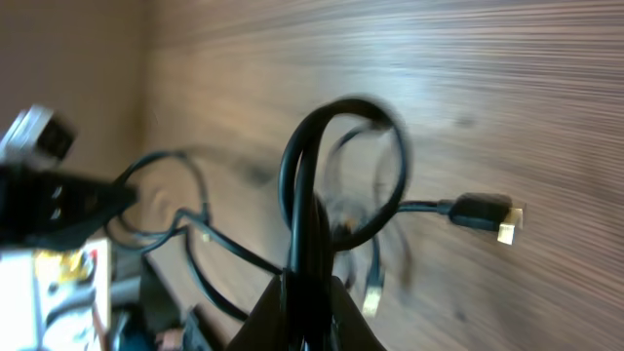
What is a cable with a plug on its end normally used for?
It is used to connect devices so they can carry power or data.
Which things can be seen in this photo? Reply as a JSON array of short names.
["black cable", "cable connector with a metal tip", "wooden table", "black gripper", "blurry background items"]
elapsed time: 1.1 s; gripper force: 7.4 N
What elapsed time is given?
1.1 s
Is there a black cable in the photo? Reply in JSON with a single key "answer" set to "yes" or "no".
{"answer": "yes"}
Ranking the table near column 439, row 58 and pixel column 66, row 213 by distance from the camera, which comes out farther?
pixel column 66, row 213
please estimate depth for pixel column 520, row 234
about 20.1 cm
